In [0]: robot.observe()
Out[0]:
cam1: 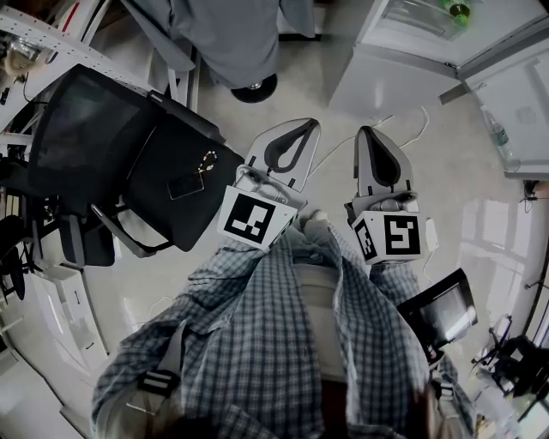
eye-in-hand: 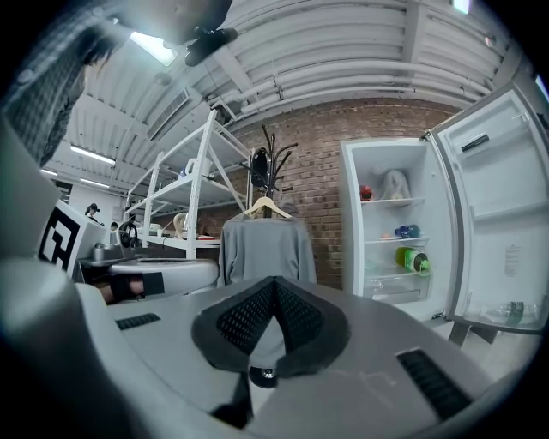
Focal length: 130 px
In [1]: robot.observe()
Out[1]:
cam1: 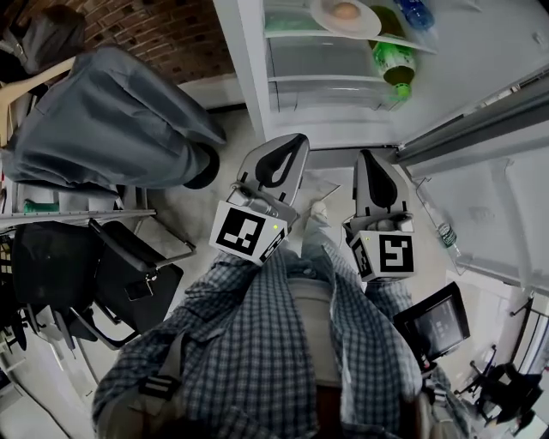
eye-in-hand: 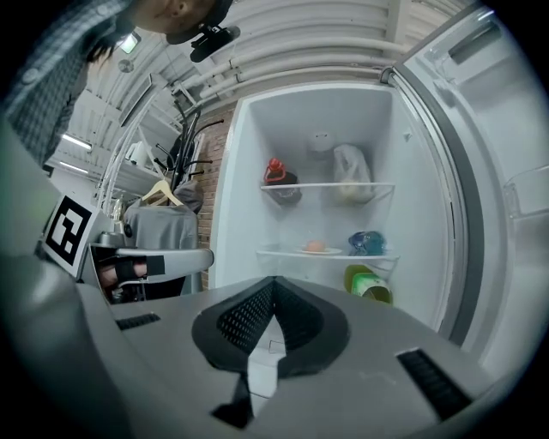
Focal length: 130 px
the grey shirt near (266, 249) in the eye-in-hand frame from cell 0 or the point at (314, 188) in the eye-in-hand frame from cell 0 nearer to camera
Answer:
the grey shirt near (266, 249) in the eye-in-hand frame from cell 0
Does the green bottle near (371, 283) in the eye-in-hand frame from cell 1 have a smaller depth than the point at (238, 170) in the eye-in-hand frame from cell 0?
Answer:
yes
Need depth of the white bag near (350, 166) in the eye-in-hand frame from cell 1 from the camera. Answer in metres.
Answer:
0.420 meters
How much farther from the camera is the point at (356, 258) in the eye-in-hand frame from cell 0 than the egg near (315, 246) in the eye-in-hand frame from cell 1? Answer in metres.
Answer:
0.067 meters
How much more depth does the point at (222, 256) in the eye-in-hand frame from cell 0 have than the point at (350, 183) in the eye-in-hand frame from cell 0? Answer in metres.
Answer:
0.163 meters
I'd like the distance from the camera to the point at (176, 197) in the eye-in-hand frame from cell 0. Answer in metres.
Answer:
1.102 meters
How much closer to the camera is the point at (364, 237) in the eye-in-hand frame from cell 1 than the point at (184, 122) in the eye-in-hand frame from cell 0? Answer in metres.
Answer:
1.002 meters
